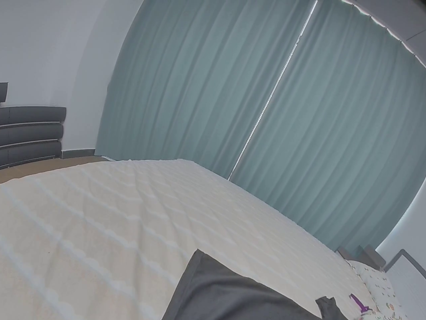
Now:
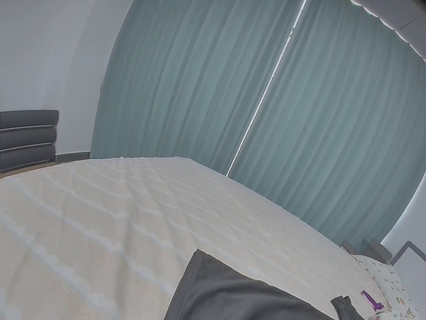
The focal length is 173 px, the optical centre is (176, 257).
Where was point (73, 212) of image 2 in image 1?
[92, 213]
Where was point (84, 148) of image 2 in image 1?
[89, 146]
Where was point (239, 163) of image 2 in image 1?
[240, 167]
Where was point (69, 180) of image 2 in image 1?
[85, 182]
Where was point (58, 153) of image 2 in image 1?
[64, 149]
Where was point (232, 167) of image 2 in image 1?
[234, 170]
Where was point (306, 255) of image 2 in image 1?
[296, 258]
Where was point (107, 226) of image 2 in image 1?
[122, 226]
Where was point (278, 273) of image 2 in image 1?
[266, 272]
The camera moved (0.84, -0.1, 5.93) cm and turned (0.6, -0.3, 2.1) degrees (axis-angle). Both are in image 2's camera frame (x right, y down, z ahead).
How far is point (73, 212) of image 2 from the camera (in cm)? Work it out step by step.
Same point in image 1: (92, 213)
Lens distortion: too large to triangulate
Depth ≈ 27.9 cm
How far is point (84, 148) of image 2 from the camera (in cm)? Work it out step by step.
Same point in image 1: (89, 146)
Lens distortion: too large to triangulate
Depth ≈ 176.3 cm
